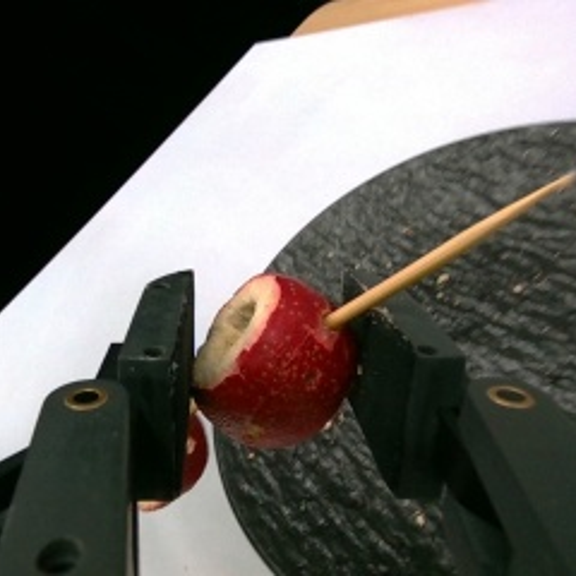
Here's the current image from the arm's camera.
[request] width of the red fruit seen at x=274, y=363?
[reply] 2.6 centimetres.
